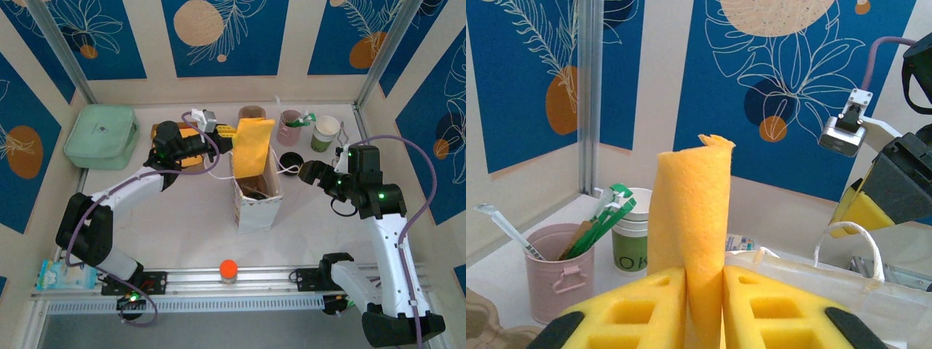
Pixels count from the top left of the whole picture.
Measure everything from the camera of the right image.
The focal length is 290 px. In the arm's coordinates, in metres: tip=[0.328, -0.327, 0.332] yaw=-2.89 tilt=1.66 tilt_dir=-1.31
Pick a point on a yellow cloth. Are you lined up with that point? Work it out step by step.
Yellow cloth: at (692, 211)
Going straight down, the gripper lands at: (704, 280)
Offset right in the image ≈ -0.007 m
Offset up in the image ≈ 0.000 m
Image right, in the arm's axes = (cos(yaw), sin(yaw)) = (cos(-2.89), sin(-2.89)) = (-0.969, -0.249)
Image up, in the arm's axes = (-sin(yaw), cos(yaw)) = (0.249, -0.969)
Move = offset right × image right + offset up × image up = -0.007 × (-0.969, -0.249) + 0.000 × (0.249, -0.969) = (0.007, 0.002) m
New position = tip + move = (0.328, -0.327) + (0.007, 0.002) = (0.335, -0.325) m
Distance to move = √(0.007² + 0.002²) = 0.007 m
Lined up (within 0.02 m)? 0.007 < 0.02, so yes
